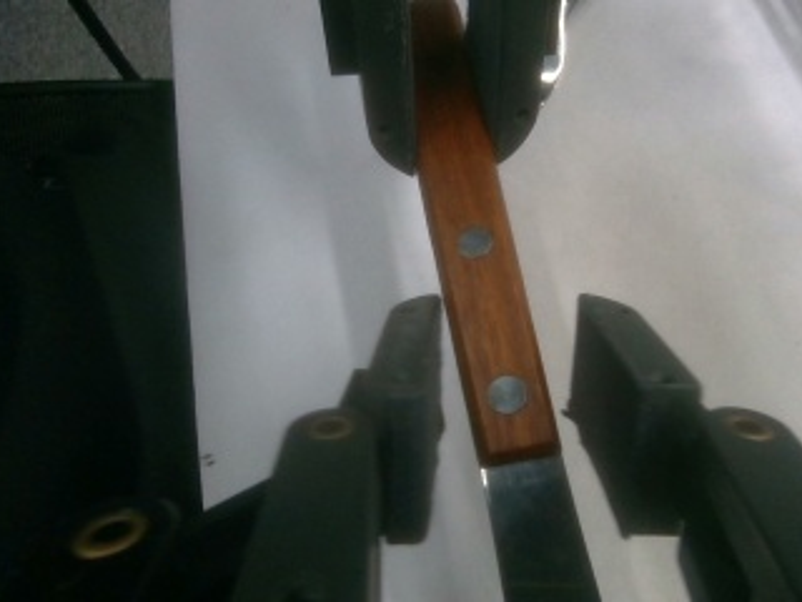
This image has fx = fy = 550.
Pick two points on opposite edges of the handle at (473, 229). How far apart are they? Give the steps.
Physical size ≈ 1.4 cm
Edges: (431, 239), (507, 222)
Size in the image = sqrt((507 - 431)^2 + (239 - 222)^2) = 78 px
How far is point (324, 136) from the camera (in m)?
0.159
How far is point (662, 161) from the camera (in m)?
0.176
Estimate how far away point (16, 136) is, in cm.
25.8
